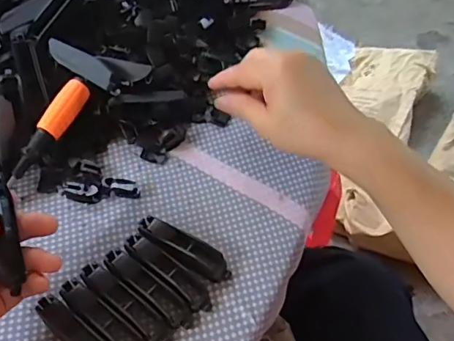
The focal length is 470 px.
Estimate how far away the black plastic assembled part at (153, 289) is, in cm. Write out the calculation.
Edges: (107, 254), (192, 325)
Physical span ≈ 7.8 cm
Span in pixels = √((192 - 107)² + (325 - 254)²) = 111 px
Distance from the camera = focal length × physical span / span in pixels = 470 × 7.8 / 111 = 33.0 cm
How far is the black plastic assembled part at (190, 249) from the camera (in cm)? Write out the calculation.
Edges: (140, 221), (231, 276)
Physical span ≈ 7.8 cm
Span in pixels = √((231 - 140)² + (276 - 221)²) = 106 px
Distance from the camera = focal length × physical span / span in pixels = 470 × 7.8 / 106 = 34.6 cm
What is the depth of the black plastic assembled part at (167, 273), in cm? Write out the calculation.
Edges: (128, 238), (211, 307)
Physical span ≈ 7.7 cm
Span in pixels = √((211 - 128)² + (307 - 238)²) = 108 px
Distance from the camera = focal length × physical span / span in pixels = 470 × 7.7 / 108 = 33.5 cm
